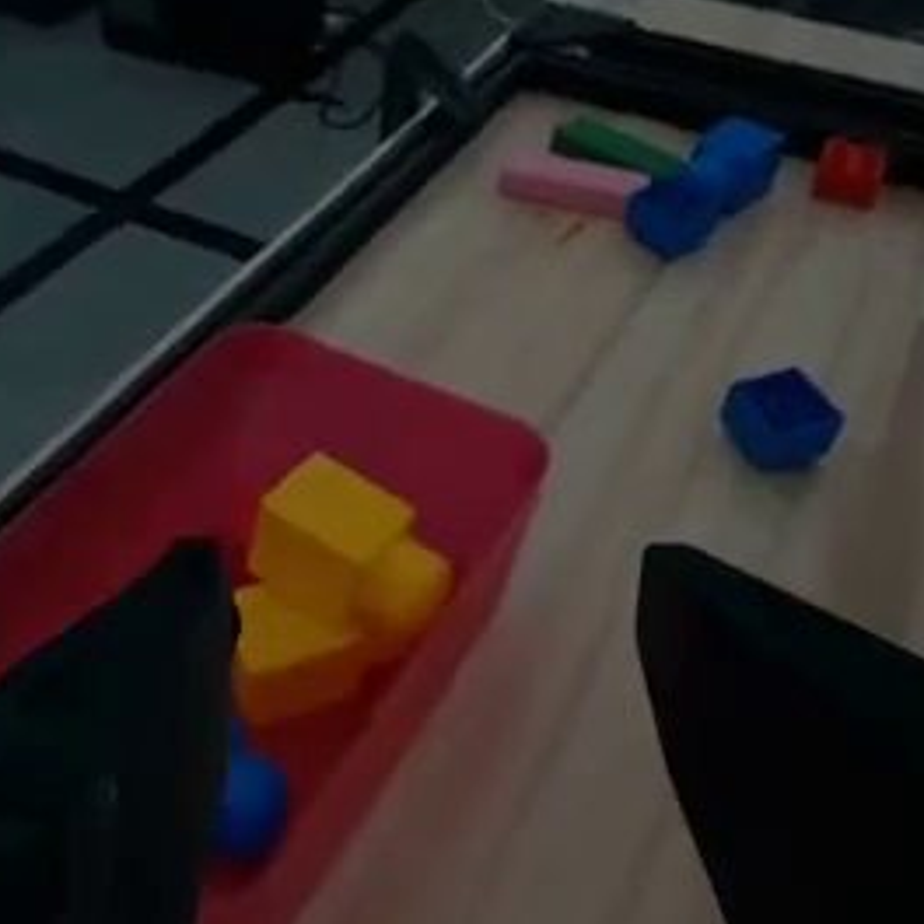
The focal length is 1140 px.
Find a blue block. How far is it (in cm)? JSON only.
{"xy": [782, 418], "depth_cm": 43.7}
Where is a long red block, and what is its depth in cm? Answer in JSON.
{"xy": [565, 183], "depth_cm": 58.1}
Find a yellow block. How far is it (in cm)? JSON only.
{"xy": [330, 519], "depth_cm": 33.8}
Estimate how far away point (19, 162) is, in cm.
231.0
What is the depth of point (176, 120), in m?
2.439
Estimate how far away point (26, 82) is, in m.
2.560
